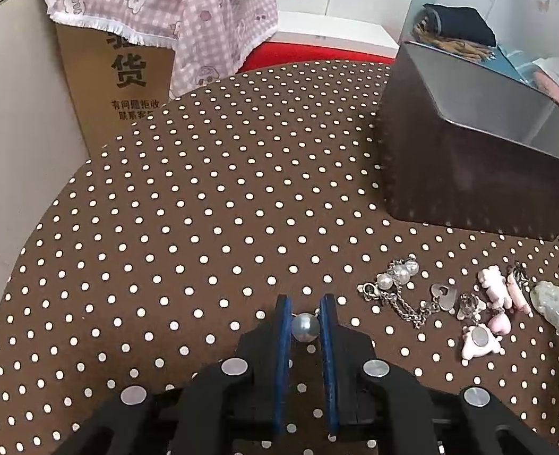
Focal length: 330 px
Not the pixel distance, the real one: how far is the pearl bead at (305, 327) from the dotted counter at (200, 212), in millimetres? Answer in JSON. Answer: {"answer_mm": 80}
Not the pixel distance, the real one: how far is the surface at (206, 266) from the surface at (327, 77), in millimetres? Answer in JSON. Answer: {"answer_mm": 199}
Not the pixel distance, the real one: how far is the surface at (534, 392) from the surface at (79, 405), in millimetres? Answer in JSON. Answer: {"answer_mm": 216}
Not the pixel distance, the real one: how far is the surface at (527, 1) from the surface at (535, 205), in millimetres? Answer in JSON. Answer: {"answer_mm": 1813}
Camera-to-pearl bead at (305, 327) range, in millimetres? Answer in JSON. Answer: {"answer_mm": 124}
